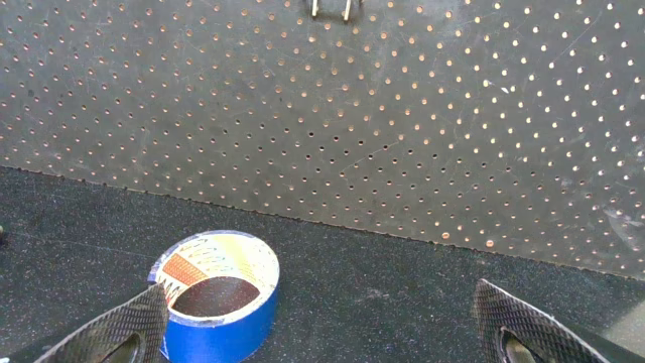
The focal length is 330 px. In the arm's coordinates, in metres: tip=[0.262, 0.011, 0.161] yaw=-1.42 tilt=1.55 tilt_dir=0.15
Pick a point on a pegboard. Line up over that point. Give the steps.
Pegboard: pixel (428, 120)
Going straight down, the gripper lands: below the picture
Offset right in the picture ≈ 0.103 m
Offset up in the picture ≈ 0.236 m
Picture right, in the arm's axes = (cos(yaw), sin(yaw)) = (cos(-1.42), sin(-1.42)) = (0.150, -0.989)
Picture up, in the arm's axes = (-sin(yaw), cos(yaw)) = (0.989, 0.150)
Move = offset right · picture right + offset up · picture up = 0.103 · (0.150, -0.989) + 0.236 · (0.989, 0.150) = (0.249, -0.066) m
Target = tip + move = (0.262, 0.011) + (0.249, -0.066) = (0.511, -0.055) m
Length of the move = √(0.249² + (-0.066)²) = 0.258 m
Lined up already (within 0.02 m)? 0.258 ≥ 0.02, so no
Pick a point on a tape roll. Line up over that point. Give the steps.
Tape roll: pixel (216, 271)
Going straight down, the gripper lands: below the picture
Offset right in the picture ≈ -0.072 m
Offset up in the picture ≈ 0.136 m
Picture right, in the arm's axes = (cos(yaw), sin(yaw)) = (cos(-1.42), sin(-1.42)) = (0.150, -0.989)
Picture up, in the arm's axes = (-sin(yaw), cos(yaw)) = (0.989, 0.150)
Move = offset right · picture right + offset up · picture up = -0.072 · (0.150, -0.989) + 0.136 · (0.989, 0.150) = (0.124, 0.092) m
Target = tip + move = (0.262, 0.011) + (0.124, 0.092) = (0.386, 0.103) m
Length of the move = √(0.124² + 0.092²) = 0.154 m
Lined up already (within 0.02 m)? 0.154 ≥ 0.02, so no
